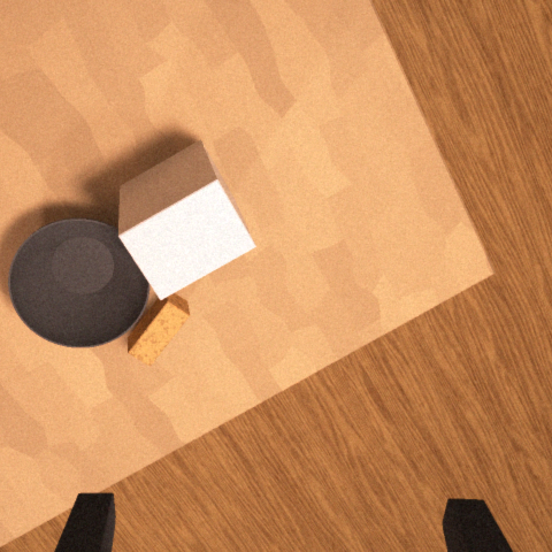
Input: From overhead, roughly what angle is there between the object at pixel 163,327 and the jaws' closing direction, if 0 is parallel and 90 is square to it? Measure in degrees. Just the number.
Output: 54
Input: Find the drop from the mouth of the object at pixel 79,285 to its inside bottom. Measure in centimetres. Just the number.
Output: 4.0
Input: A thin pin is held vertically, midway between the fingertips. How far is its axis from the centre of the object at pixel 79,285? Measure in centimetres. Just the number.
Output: 13.5
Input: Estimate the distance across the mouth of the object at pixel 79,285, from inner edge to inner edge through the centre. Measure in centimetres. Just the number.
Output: 9.6
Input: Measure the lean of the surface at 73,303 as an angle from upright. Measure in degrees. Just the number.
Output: 46
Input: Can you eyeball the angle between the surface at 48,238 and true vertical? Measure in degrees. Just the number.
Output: 40
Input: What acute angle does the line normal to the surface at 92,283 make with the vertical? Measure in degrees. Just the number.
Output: 0
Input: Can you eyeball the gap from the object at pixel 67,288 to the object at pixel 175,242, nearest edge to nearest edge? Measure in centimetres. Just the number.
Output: 0.7
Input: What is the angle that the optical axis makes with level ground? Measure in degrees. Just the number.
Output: 66
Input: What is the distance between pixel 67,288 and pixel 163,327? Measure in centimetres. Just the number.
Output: 8.0
